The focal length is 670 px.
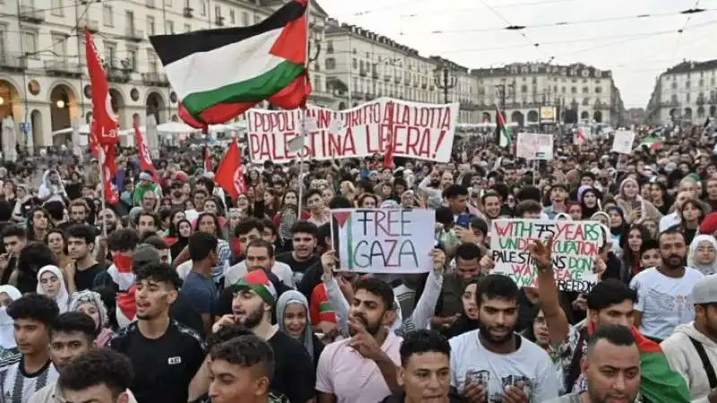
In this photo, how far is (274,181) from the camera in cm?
1348

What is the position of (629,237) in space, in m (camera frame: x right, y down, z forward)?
(2.69, 0.36, 6.63)

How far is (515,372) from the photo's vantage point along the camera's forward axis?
3463 mm

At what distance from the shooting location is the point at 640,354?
3.07 meters

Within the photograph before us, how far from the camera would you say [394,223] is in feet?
16.8

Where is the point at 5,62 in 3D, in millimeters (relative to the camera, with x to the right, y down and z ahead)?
(-22583, -8896, 42750)

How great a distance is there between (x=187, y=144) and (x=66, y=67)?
40.3ft

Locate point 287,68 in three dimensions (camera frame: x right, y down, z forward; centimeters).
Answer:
(-78, -145, 731)

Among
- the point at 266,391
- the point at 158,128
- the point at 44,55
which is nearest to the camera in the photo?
the point at 266,391

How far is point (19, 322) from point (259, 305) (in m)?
1.35

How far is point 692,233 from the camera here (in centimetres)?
717

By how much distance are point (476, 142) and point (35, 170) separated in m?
27.9

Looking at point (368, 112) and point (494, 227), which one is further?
point (368, 112)

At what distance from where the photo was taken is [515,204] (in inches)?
400

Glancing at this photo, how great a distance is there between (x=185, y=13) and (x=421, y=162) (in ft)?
153

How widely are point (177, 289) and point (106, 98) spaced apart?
4.85 metres

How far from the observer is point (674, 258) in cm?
504

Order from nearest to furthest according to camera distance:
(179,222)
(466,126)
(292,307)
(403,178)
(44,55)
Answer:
(292,307) < (179,222) < (403,178) < (44,55) < (466,126)

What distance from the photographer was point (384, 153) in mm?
12883

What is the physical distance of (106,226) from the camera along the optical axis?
27.3 feet

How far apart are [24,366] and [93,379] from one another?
1082mm

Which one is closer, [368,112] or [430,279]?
[430,279]

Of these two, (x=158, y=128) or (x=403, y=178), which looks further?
(x=158, y=128)
